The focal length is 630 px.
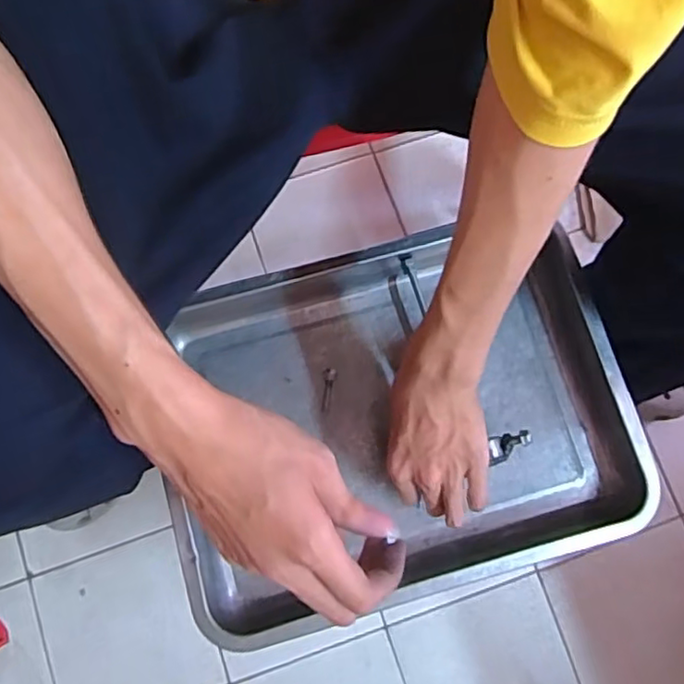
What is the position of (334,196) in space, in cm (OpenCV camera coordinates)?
(-1.1, -20.6, 89.2)

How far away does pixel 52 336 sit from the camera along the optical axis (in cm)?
29.9

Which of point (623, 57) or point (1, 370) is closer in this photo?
point (623, 57)

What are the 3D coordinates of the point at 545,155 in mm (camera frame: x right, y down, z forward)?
(97, -88, 299)

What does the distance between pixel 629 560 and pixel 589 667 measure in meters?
0.141

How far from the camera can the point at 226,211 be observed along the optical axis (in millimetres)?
381

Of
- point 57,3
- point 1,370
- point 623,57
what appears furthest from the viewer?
point 57,3

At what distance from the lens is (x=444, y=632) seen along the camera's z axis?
782 millimetres

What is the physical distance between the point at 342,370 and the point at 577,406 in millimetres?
216

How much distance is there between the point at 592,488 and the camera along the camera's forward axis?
0.560 metres

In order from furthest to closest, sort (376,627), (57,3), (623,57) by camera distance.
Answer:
(376,627), (57,3), (623,57)

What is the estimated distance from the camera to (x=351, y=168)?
0.904 m

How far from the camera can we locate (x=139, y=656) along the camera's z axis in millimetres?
782

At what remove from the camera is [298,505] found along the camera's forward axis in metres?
0.307

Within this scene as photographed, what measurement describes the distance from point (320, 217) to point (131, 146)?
21.13 inches

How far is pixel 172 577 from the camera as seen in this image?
31.27 inches

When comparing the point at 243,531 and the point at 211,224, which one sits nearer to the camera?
the point at 243,531

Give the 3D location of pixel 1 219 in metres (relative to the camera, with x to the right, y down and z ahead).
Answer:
(-0.150, -0.054, 0.276)

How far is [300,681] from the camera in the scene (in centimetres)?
77.1

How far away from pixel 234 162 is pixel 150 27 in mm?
86

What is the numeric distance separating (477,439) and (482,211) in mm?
193

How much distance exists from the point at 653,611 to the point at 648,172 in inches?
24.48

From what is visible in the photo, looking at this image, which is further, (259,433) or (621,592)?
(621,592)
